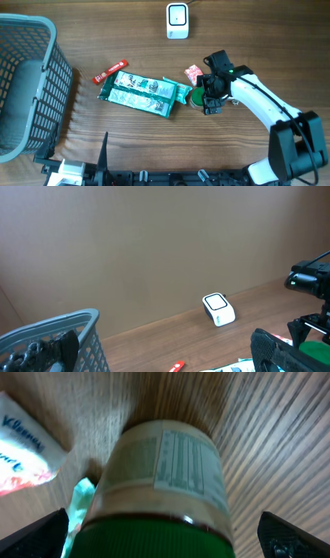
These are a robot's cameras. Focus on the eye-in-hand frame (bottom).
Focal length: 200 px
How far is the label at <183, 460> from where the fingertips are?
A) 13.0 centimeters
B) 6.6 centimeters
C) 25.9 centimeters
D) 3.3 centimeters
D) 3.3 centimeters
